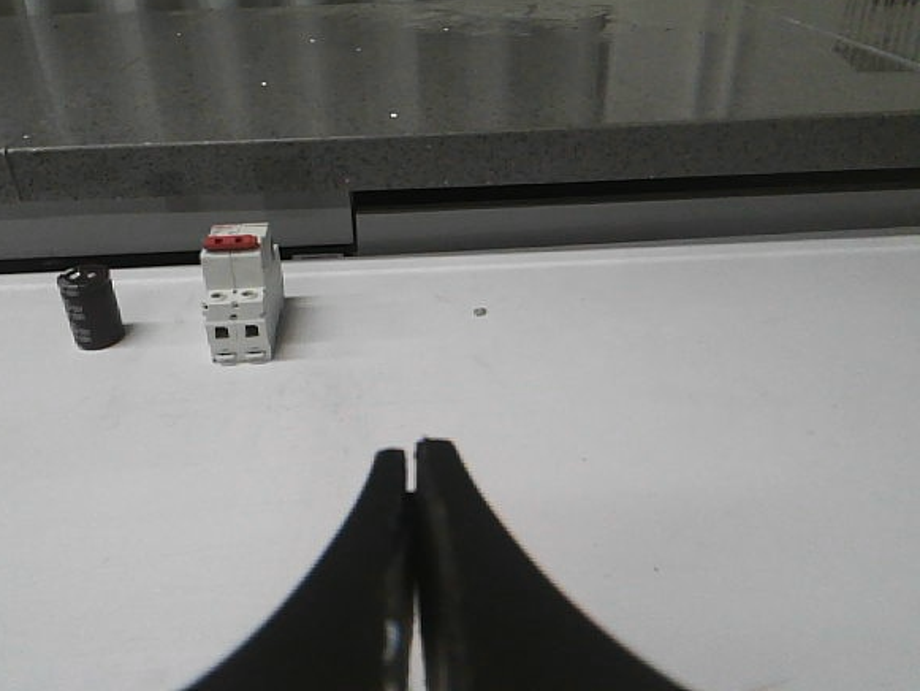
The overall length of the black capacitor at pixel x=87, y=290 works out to 5.2 centimeters.
